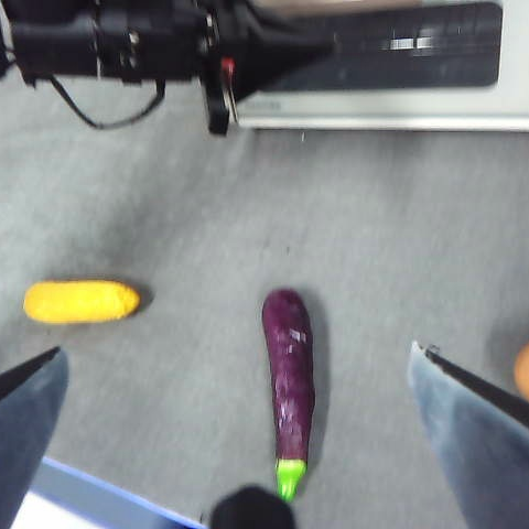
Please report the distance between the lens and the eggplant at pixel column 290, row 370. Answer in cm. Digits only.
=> 39.0
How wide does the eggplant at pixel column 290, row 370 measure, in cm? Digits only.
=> 3.3
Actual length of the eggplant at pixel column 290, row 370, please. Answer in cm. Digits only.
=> 15.2
